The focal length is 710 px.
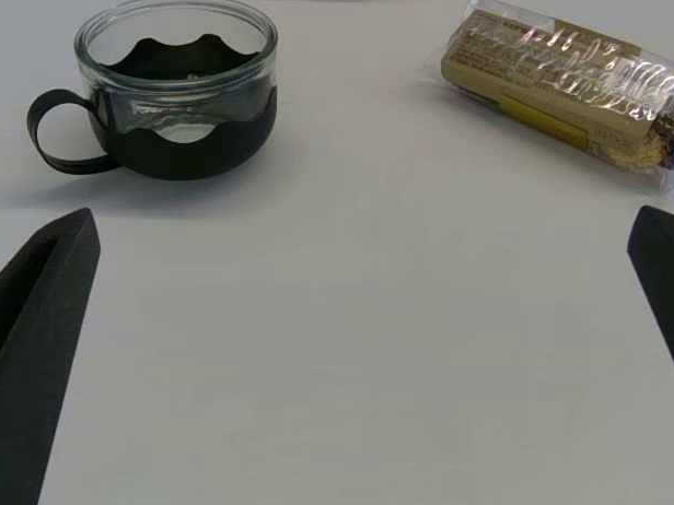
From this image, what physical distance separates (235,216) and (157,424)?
9.5 cm

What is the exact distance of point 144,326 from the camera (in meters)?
0.230

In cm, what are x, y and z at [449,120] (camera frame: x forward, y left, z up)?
(32.6, -5.1, 6.0)

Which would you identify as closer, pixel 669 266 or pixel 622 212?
pixel 669 266

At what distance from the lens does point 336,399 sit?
0.695ft

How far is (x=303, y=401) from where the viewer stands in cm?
21.1

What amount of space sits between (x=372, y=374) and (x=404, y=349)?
0.014 m

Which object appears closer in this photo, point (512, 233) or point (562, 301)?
point (562, 301)

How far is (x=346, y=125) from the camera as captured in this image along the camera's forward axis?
1.052ft

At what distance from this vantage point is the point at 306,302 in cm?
24.1

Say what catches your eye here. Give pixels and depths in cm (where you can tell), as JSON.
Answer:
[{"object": "glass cup", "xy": [175, 83]}, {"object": "snack bar", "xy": [577, 83], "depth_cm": 29.9}]

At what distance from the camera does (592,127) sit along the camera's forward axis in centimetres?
29.3

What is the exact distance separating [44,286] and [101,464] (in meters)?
0.112

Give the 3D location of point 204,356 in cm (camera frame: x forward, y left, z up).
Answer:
(22.2, 4.2, -3.3)

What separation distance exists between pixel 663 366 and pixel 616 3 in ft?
0.916

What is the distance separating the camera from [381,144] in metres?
0.309

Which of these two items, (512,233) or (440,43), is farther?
(440,43)

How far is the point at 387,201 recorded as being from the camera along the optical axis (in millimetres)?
281
